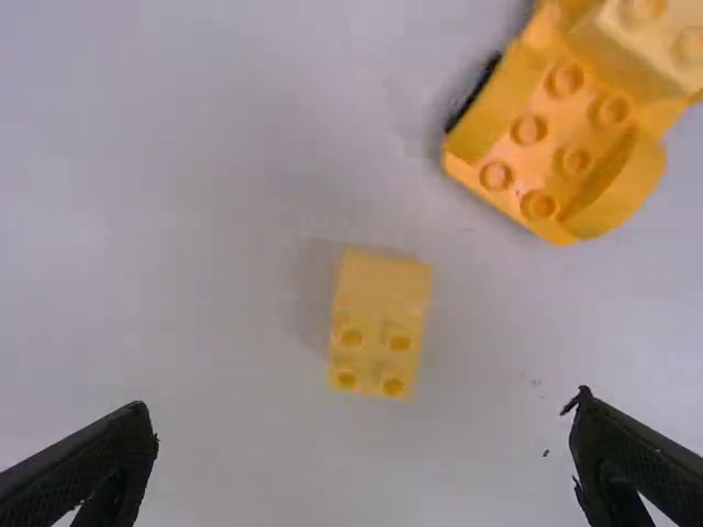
- Exercise: find the lateral displacement from the fingertips to the small loose yellow block at pixel (379,323).
- 0.006 meters to the right
- What's the distance between the gripper's fingertips and the paler block at pixel (648,37)?
- 0.119 meters
- Suppose you drive the end effector forward by 0.1 meters. Would you still come up short of the small loose yellow block at pixel (379,323)? (Y/N)
- N
